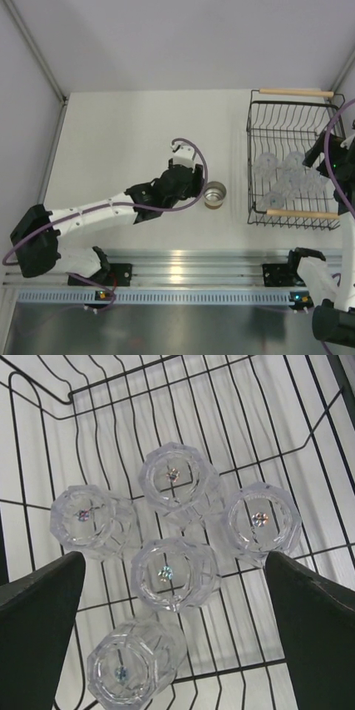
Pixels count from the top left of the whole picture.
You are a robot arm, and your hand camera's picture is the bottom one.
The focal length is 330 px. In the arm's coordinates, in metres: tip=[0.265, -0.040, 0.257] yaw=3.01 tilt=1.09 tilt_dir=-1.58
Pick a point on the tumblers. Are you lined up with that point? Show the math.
Tumblers: at (173, 574)
Going straight down, the gripper lands at: (222, 571)
Error right in the picture ≈ -0.035 m
Error up in the picture ≈ -0.006 m
Picture right, in the arm's axes = (cos(yaw), sin(yaw)) = (cos(3.01), sin(3.01)) = (-0.991, 0.131)
Picture up, in the arm's axes = (-sin(yaw), cos(yaw)) = (-0.131, -0.991)
Move = error right × picture right + error up × picture up = -0.035 × (-0.991, 0.131) + (-0.006) × (-0.131, -0.991) = (0.035, 0.001) m
New position = tip + move = (0.265, -0.040) + (0.035, 0.001) = (0.300, -0.039) m
Length of the move = √(0.035² + 0.001²) = 0.035 m
Lined up (within 0.02 m)? 0.035 ≥ 0.02, so no
